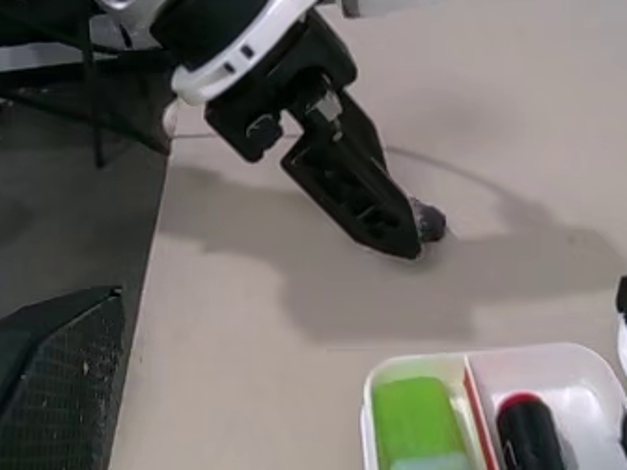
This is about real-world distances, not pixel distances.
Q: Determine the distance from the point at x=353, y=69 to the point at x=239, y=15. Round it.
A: 0.05 m or so.
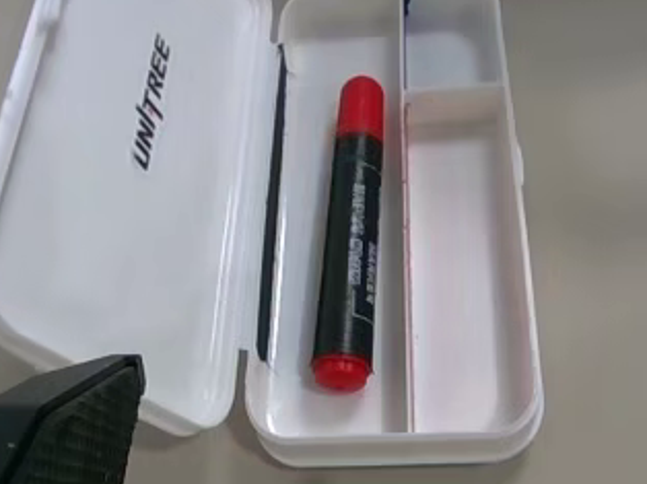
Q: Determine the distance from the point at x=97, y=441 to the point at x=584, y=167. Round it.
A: 0.23 m or so.
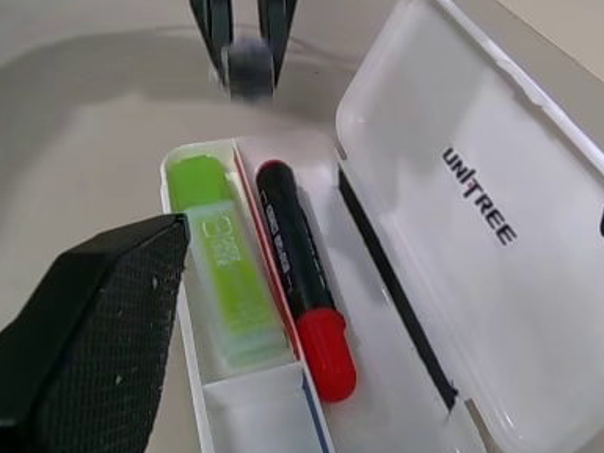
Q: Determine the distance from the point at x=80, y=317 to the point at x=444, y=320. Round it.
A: 0.19 m or so.
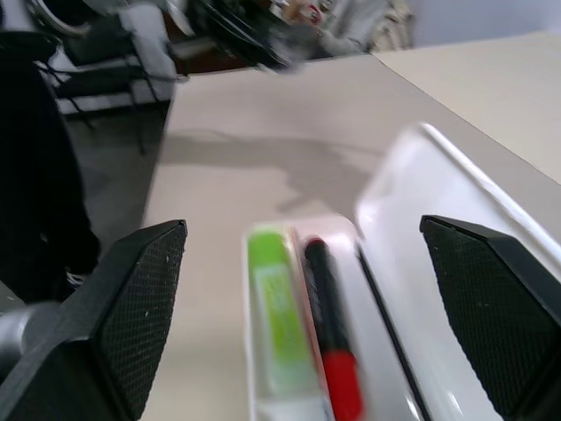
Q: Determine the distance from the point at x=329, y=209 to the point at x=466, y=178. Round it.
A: 0.15 m or so.
